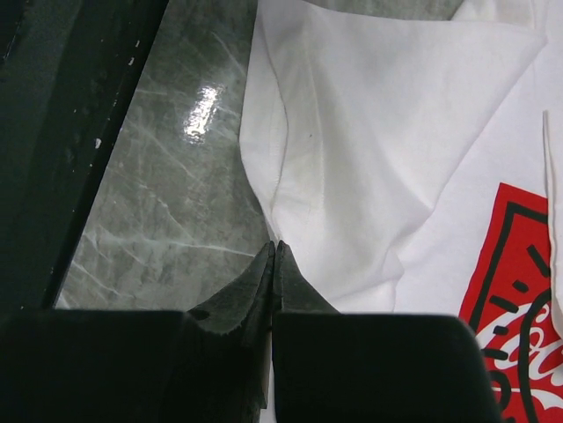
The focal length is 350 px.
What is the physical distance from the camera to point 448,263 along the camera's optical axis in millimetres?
226

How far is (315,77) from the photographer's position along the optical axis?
0.665ft

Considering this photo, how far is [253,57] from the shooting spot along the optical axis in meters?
0.212

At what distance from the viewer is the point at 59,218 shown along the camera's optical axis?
20.0cm

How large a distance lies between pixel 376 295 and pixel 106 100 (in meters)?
0.198

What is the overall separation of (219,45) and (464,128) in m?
0.158

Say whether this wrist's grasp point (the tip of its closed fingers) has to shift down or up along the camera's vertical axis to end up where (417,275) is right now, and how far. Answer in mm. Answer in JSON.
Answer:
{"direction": "down", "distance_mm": 24}

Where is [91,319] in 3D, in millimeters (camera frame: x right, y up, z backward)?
(-19, -11, -34)

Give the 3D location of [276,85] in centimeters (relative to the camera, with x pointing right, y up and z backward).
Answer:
(-0.7, 7.7, -21.3)

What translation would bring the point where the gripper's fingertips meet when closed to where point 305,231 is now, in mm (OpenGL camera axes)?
(15, 7, -39)

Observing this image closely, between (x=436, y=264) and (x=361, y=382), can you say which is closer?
(x=361, y=382)

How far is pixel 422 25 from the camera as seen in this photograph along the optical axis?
0.217m

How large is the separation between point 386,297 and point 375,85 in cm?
12.9

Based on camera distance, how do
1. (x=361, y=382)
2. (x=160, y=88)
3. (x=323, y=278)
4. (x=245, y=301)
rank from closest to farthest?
(x=361, y=382) < (x=245, y=301) < (x=323, y=278) < (x=160, y=88)

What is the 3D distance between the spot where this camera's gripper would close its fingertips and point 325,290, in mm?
49

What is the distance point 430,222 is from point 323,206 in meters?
0.080

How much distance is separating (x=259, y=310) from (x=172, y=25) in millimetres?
194

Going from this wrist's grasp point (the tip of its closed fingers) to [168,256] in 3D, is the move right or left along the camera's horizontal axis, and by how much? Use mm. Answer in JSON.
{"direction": "left", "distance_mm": 67}

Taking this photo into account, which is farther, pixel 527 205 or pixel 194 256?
pixel 527 205

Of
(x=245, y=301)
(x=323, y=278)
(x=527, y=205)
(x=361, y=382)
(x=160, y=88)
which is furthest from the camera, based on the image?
(x=527, y=205)

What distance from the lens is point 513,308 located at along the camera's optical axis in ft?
0.761

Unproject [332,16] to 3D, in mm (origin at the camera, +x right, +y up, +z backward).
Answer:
(28, 121, -216)

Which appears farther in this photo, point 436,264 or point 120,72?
point 436,264

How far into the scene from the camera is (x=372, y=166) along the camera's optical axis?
0.191m

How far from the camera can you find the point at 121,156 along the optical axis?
0.673 ft

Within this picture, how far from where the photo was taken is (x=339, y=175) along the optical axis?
19.3 cm

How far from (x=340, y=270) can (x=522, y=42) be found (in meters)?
0.180
